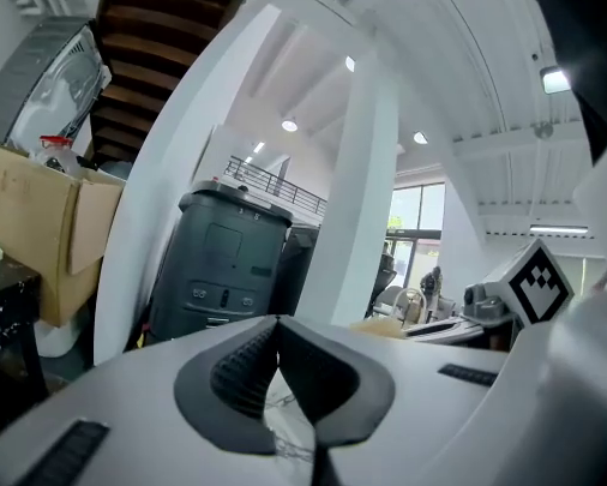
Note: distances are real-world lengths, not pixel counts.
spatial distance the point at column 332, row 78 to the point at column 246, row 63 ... 3.2 meters
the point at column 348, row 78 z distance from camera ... 3.5 meters
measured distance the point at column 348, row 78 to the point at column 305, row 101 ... 1.4 meters
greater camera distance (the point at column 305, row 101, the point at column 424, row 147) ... the point at column 424, row 147
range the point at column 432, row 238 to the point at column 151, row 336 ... 7.1 meters
